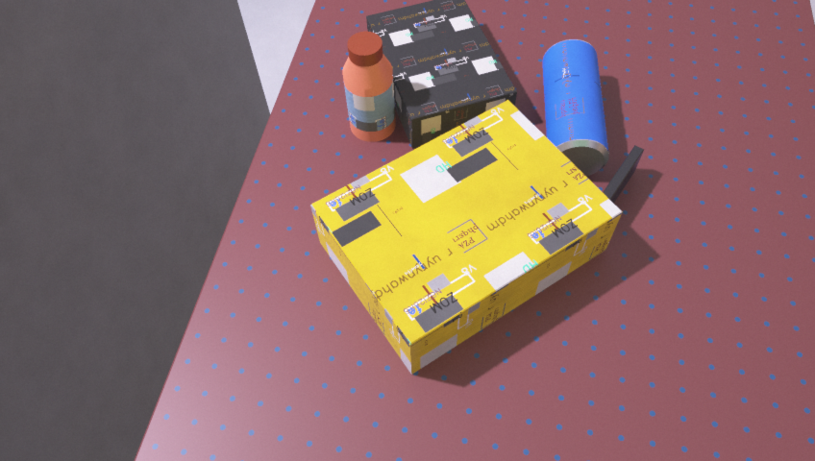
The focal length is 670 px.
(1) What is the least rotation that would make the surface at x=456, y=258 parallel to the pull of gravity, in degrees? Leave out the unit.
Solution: 90
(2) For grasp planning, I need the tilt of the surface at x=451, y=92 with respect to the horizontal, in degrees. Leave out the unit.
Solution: 0
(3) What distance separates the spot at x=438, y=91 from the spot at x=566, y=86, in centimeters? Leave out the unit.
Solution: 11.7
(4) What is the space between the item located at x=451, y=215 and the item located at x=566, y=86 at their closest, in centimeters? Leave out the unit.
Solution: 0.8
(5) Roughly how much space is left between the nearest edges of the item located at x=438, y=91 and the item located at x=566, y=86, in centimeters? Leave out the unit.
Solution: 2.8
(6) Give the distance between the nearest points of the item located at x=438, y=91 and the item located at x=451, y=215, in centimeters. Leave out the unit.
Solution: 2.1
